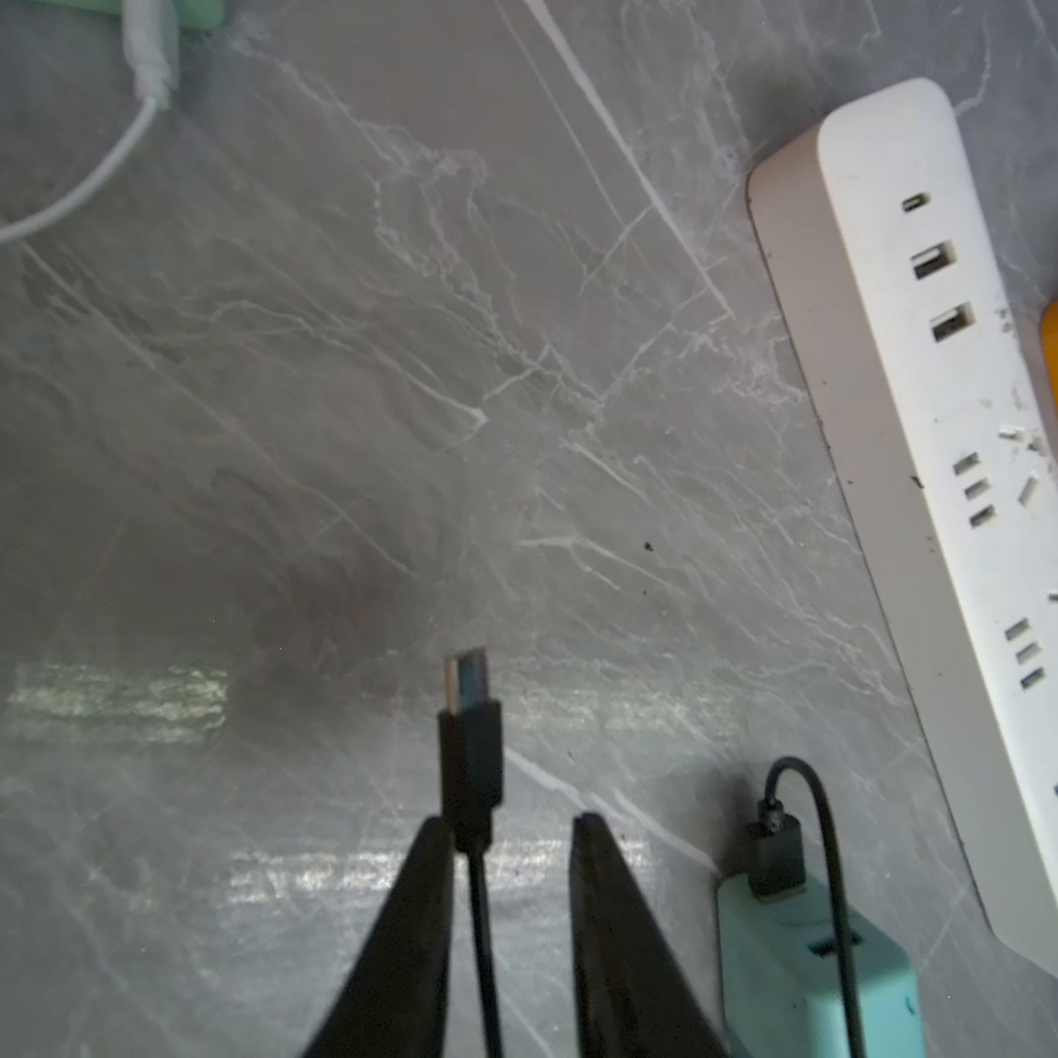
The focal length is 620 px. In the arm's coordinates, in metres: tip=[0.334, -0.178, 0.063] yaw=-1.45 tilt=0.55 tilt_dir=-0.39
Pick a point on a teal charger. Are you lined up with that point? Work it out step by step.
Teal charger: pixel (778, 937)
Where the gripper would land: (517, 846)
Error right in the picture ≈ 0.068 m
Error up in the picture ≈ -0.042 m
Picture right, in the arm's axes = (cos(yaw), sin(yaw)) = (cos(-1.45), sin(-1.45)) = (0.121, -0.993)
Picture up, in the arm's axes = (-sin(yaw), cos(yaw)) = (0.993, 0.121)
Move = error right × picture right + error up × picture up = 0.068 × (0.121, -0.993) + (-0.042) × (0.993, 0.121) = (-0.033, -0.073) m
Target = tip + move = (0.334, -0.178) + (-0.033, -0.073) = (0.301, -0.251) m
Distance to move = √((-0.033)² + (-0.073)²) = 0.080 m
Lined up (within 0.02 m)? 0.080 ≥ 0.02, so no
